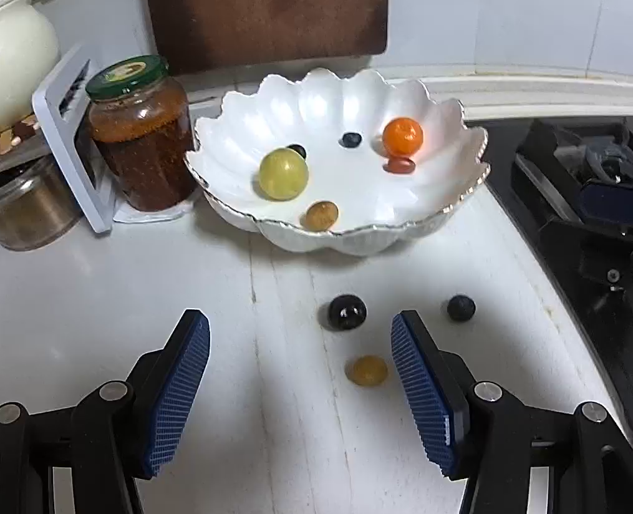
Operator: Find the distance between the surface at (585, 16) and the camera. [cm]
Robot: approx. 40.6 cm
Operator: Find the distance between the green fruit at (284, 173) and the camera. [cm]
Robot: approx. 33.9 cm
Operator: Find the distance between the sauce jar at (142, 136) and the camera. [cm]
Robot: approx. 29.8 cm
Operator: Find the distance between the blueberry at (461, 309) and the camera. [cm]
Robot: approx. 27.3 cm
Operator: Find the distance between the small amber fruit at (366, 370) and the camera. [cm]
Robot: approx. 24.0 cm
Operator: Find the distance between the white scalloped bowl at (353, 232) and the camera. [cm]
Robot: approx. 24.9 cm
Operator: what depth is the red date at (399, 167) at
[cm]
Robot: approx. 37.8 cm
